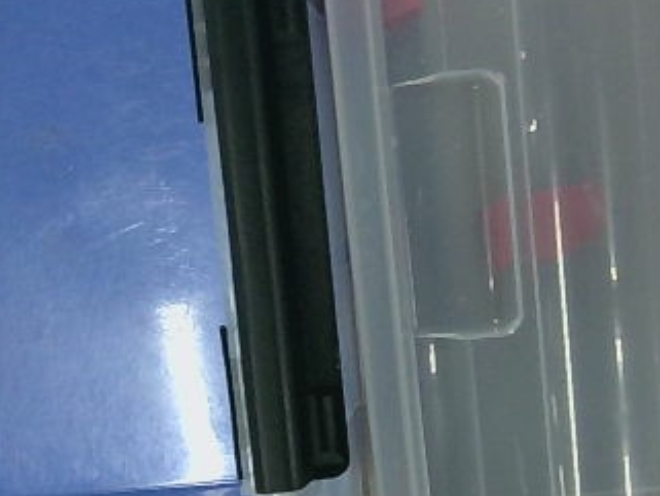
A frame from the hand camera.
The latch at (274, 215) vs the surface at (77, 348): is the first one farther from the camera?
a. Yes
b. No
b. No
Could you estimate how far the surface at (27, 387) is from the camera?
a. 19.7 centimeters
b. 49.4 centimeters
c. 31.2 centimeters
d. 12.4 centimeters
b. 49.4 centimeters
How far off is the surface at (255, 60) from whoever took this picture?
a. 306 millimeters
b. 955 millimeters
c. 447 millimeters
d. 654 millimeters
a. 306 millimeters
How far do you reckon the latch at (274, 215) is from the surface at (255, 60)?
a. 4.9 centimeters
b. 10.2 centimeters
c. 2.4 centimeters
a. 4.9 centimeters
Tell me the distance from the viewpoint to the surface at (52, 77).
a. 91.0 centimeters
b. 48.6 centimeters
b. 48.6 centimeters
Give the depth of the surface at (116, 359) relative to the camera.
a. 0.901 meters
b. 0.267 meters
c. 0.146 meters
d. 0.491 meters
d. 0.491 meters
